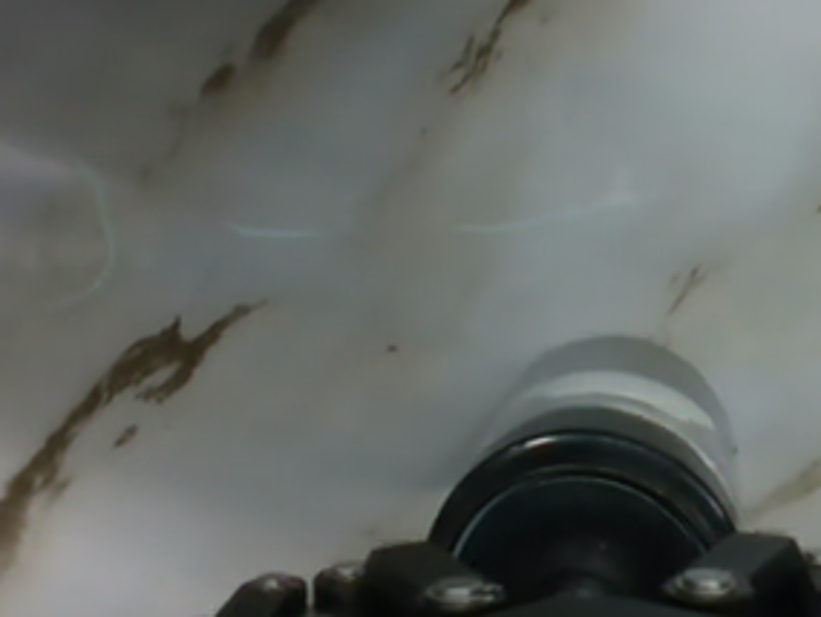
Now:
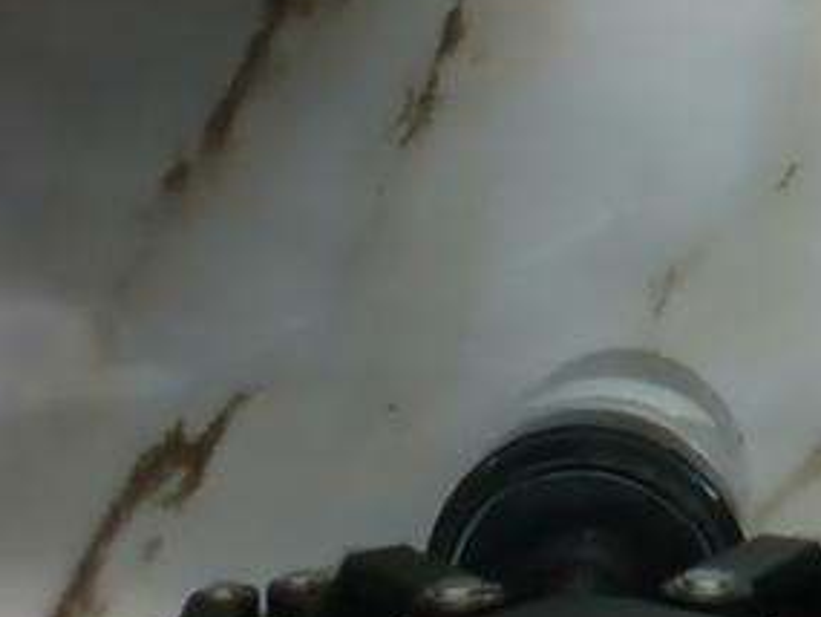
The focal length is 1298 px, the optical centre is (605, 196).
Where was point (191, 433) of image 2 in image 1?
[187, 333]
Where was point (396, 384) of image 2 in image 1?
[399, 327]
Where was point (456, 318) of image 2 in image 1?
[472, 274]
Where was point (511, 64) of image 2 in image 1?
[576, 33]
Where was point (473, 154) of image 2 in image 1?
[521, 115]
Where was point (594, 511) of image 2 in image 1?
[603, 508]
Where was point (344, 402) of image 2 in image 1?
[344, 334]
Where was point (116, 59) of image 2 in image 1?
out of view
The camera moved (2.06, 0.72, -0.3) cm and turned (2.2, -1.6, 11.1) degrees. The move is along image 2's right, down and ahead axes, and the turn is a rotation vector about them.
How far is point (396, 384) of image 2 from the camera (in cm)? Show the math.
Same point in image 1: (399, 327)
Lens distortion: small
With the camera's turn undone = (399, 327) rotated by (-2.2, 1.6, -11.1) degrees = (469, 411)
Parallax in x = 469 - 396 = 73 px
Pixels from centre = 469 - 605 = -136 px
Depth = (focal length · move right - pixels from centre · move ahead) / parallax = (1298 · 2.06 - (-136) · (-0.3)) / 73 = (2673.88 - 40.8) / 73 = 2633.08 / 73 = 36.1 cm
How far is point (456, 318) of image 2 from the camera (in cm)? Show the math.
Same point in image 1: (472, 274)
Lens distortion: small
With the camera's turn undone = (472, 274) rotated by (-2.2, 1.6, -11.1) degrees = (530, 344)
Parallax in x = 530 - 456 = 74 px
Pixels from centre = 530 - 605 = -75 px
Depth = (focal length · move right - pixels from centre · move ahead) / parallax = (1298 · 2.06 - (-75) · (-0.3)) / 74 = (2673.88 - 22.5) / 74 = 2651.38 / 74 = 35.8 cm
